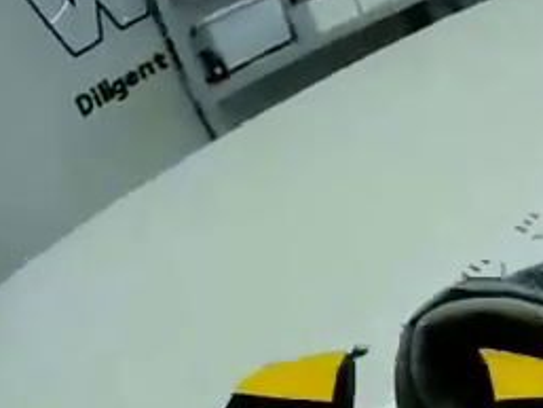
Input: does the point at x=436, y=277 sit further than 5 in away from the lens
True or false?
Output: true
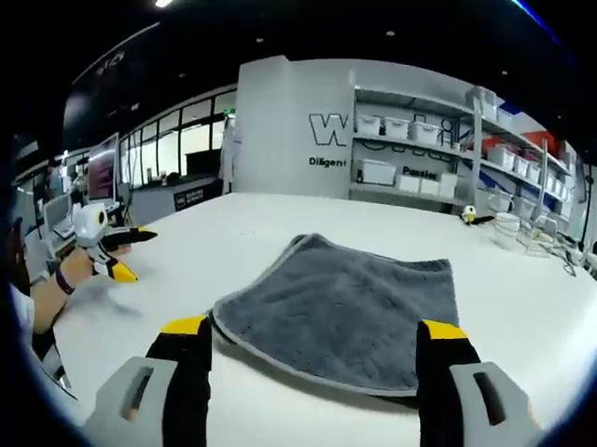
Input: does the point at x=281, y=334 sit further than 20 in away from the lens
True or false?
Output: false
